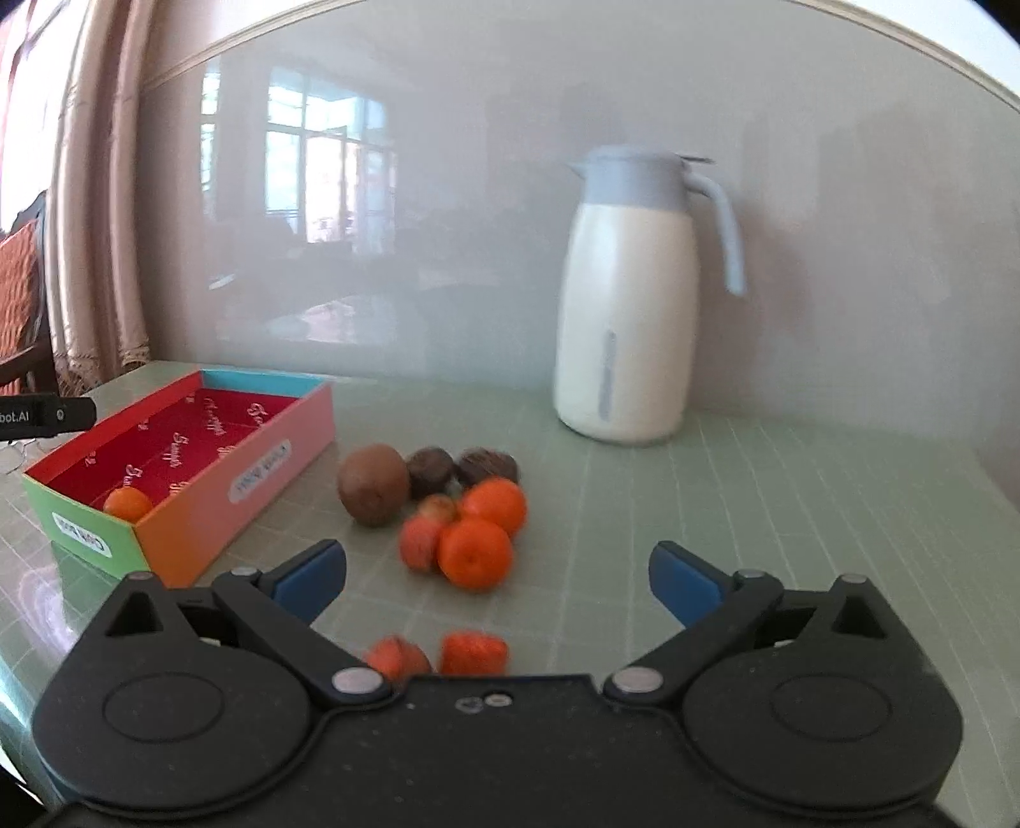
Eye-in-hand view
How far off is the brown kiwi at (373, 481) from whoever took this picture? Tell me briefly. Approximately 28.9 centimeters.
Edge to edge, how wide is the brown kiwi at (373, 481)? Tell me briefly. Just about 4.9 centimeters.
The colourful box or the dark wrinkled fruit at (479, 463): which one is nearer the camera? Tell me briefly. The dark wrinkled fruit, by the look of it.
